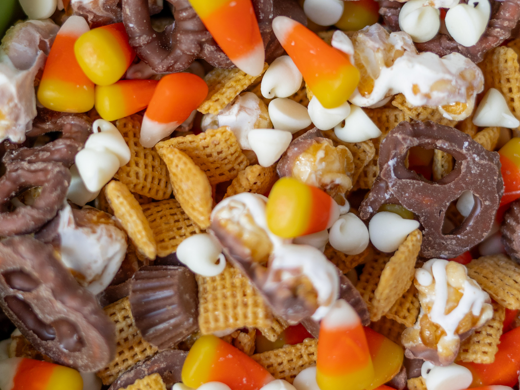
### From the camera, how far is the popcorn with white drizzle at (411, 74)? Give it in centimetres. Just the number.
21.5

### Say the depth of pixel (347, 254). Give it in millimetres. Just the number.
218

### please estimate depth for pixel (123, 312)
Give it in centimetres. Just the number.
21.6

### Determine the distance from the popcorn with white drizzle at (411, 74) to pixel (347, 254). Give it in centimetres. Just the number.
4.0

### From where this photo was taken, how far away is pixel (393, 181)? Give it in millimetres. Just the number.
214

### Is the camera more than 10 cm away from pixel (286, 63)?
Yes.

